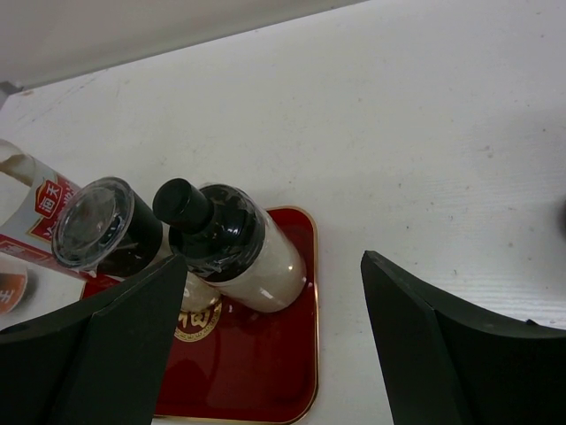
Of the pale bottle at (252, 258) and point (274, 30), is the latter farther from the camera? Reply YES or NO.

YES.

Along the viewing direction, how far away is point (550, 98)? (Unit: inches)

About 11.5 inches.

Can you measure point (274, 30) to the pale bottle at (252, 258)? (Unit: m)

About 0.372 metres.

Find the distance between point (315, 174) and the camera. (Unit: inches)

About 13.2 inches.

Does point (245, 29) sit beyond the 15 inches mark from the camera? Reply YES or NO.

YES.

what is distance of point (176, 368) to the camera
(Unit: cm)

About 29.1 centimetres.

